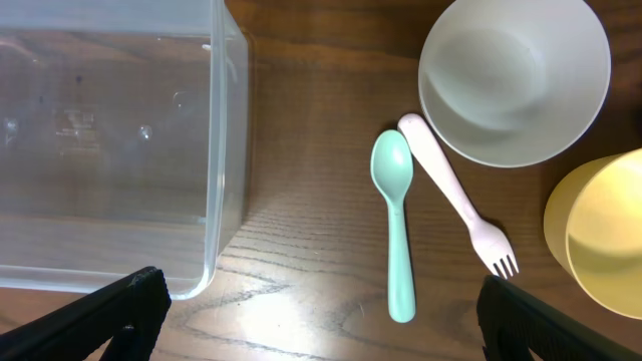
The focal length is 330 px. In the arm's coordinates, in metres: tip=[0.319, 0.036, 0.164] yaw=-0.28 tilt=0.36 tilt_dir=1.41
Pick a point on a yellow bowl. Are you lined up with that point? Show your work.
Yellow bowl: at (594, 206)
Where the gripper would land: (328, 205)
Offset right in the image ≈ 0.212 m
Offset up in the image ≈ 0.004 m
Image right, in the arm's axes = (cos(yaw), sin(yaw)) = (cos(-0.28), sin(-0.28)) = (0.961, -0.276)
Image up, in the arm's axes = (-sin(yaw), cos(yaw)) = (0.276, 0.961)
Move = offset right · image right + offset up · image up = 0.212 · (0.961, -0.276) + 0.004 · (0.276, 0.961) = (0.205, -0.055) m
Target = tip + move = (0.319, 0.036) + (0.205, -0.055) = (0.524, -0.019) m
Length of the move = √(0.205² + (-0.055)²) = 0.212 m
Lined up (within 0.02 m)? 0.212 ≥ 0.02, so no
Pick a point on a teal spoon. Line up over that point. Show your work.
Teal spoon: at (391, 161)
Where the gripper would land: (328, 205)
Offset right in the image ≈ 0.051 m
Offset up in the image ≈ 0.037 m
Image right, in the arm's axes = (cos(yaw), sin(yaw)) = (cos(-0.28), sin(-0.28)) = (0.961, -0.276)
Image up, in the arm's axes = (-sin(yaw), cos(yaw)) = (0.276, 0.961)
Move = offset right · image right + offset up · image up = 0.051 · (0.961, -0.276) + 0.037 · (0.276, 0.961) = (0.059, 0.021) m
Target = tip + move = (0.319, 0.036) + (0.059, 0.021) = (0.378, 0.057) m
Length of the move = √(0.059² + 0.021²) = 0.063 m
Lined up already (within 0.02 m)? 0.063 ≥ 0.02, so no
